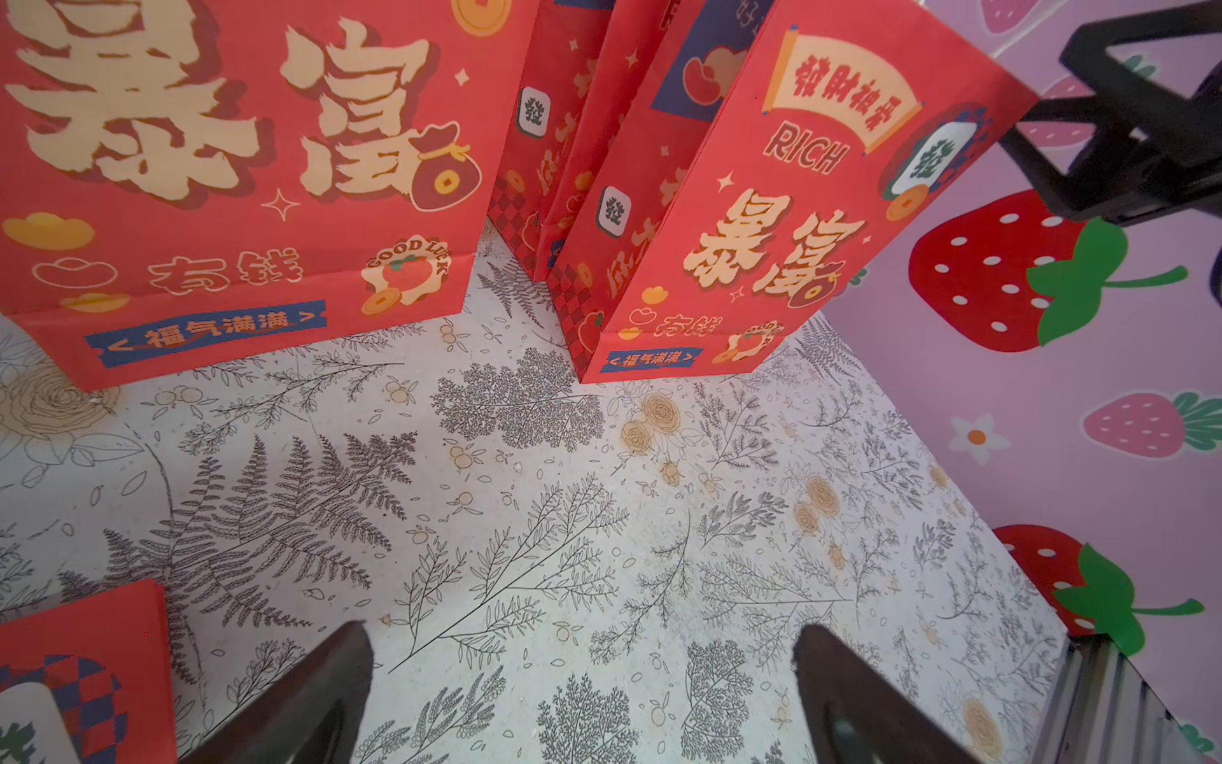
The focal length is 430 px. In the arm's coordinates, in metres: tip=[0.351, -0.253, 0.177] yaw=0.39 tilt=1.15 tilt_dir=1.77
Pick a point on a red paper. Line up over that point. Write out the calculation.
Red paper: pixel (91, 648)
Where the gripper would land: (472, 697)
Gap right in the image ≈ -0.154 m
Gap up in the image ≈ 0.011 m
Image right, in the arm's axes = (cos(yaw), sin(yaw)) = (cos(0.39), sin(0.39)) = (0.925, 0.380)
Image up, in the arm's axes = (-sin(yaw), cos(yaw)) = (-0.380, 0.925)
Move = gap right × image right + gap up × image up = -0.154 × (0.925, 0.380) + 0.011 × (-0.380, 0.925) = (-0.147, -0.048) m
Target = tip + move = (0.351, -0.253) + (-0.147, -0.048) = (0.204, -0.301) m
Length of the move = √((-0.147)² + (-0.048)²) = 0.155 m
Lined up before the move (within 0.02 m)? 0.155 ≥ 0.02, so no
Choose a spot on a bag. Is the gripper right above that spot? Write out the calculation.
Bag: pixel (732, 226)
Where the gripper would land: (472, 697)
Gap right in the image ≈ 0.091 m
Gap up in the image ≈ 0.213 m
Image right, in the arm's axes = (cos(yaw), sin(yaw)) = (cos(0.39), sin(0.39)) = (0.925, 0.380)
Image up, in the arm's axes = (-sin(yaw), cos(yaw)) = (-0.380, 0.925)
Move = gap right × image right + gap up × image up = 0.091 × (0.925, 0.380) + 0.213 × (-0.380, 0.925) = (0.003, 0.232) m
Target = tip + move = (0.351, -0.253) + (0.003, 0.232) = (0.354, -0.021) m
Length of the move = √(0.003² + 0.232²) = 0.232 m
Lined up (within 0.02 m)? 0.232 ≥ 0.02, so no
